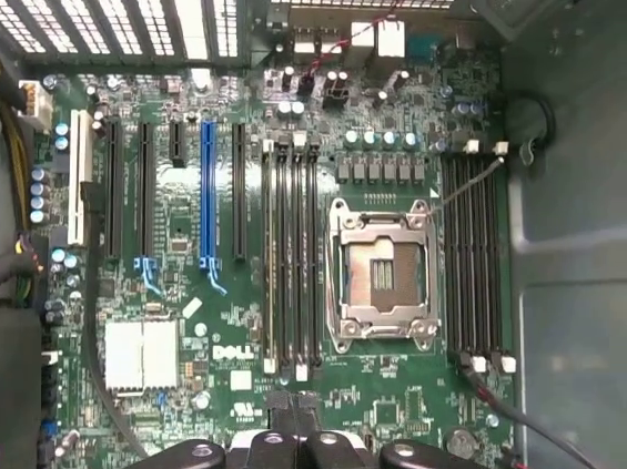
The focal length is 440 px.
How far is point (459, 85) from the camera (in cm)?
30.7
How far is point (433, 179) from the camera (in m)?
0.301
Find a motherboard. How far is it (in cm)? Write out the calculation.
Pixel: (285, 252)
Edge pixels: (47, 285), (507, 258)
Size in pixels = √((507 - 47)² + (285 - 258)²) = 461 px
Physical size ≈ 30.9 cm
Depth = focal length · physical size / size in pixels = 440 · 30.9 / 461 = 29.5 cm
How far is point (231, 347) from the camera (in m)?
0.285
